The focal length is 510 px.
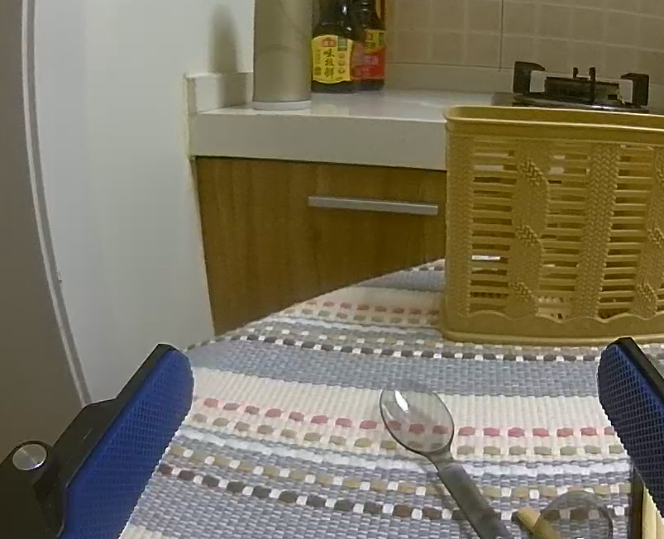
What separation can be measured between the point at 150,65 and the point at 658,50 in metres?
0.984

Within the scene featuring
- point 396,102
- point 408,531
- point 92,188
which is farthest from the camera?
point 396,102

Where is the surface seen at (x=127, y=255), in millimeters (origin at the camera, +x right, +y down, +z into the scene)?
(-213, -10, 499)

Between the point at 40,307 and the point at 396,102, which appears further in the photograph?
the point at 396,102

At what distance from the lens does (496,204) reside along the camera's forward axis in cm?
28.5

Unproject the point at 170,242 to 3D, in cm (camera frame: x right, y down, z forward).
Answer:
(-18.9, -2.8, 57.3)

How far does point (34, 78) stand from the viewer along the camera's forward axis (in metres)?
0.331

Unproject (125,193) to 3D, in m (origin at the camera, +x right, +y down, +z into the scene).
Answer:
(-0.211, -0.072, 0.482)

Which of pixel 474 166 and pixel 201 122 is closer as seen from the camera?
pixel 474 166

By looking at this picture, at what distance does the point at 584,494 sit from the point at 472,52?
97.4cm

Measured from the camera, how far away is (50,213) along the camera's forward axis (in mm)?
379

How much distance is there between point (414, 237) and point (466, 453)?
33.8 cm

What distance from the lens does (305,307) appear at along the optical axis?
15.04 inches

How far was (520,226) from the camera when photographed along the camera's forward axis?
28.6cm

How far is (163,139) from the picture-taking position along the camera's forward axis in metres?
0.529

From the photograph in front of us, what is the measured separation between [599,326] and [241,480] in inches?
9.36

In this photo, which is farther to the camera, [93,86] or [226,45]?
[226,45]

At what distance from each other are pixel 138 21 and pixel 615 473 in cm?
54.0

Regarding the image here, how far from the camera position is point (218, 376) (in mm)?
307

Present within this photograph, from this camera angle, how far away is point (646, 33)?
835 millimetres

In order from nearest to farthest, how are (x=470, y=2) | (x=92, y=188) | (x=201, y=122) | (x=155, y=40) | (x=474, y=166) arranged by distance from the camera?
(x=474, y=166) < (x=92, y=188) < (x=155, y=40) < (x=201, y=122) < (x=470, y=2)

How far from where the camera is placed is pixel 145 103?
0.487m

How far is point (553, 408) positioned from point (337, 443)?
0.119 m
